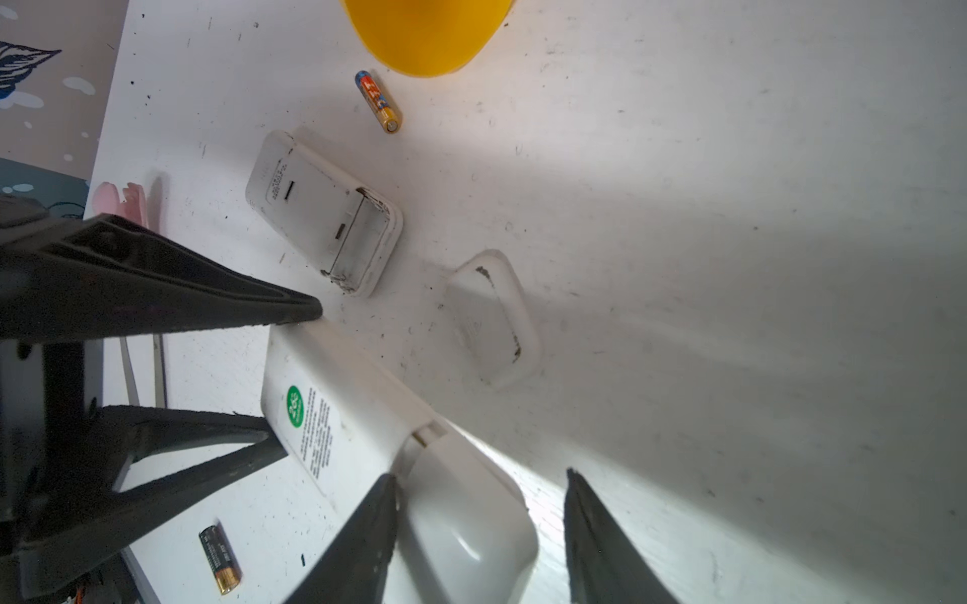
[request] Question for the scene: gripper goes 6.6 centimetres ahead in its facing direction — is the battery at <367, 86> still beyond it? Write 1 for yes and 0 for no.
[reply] 1
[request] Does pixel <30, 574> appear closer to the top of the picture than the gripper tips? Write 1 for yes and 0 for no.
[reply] 0.
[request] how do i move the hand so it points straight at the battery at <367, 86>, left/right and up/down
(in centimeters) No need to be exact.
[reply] For the TCP to aim directly at the battery at <367, 86>, the required in-plane correction is 6 centimetres left and 10 centimetres up.
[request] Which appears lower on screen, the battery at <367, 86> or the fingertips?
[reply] The fingertips are lower in the shot.
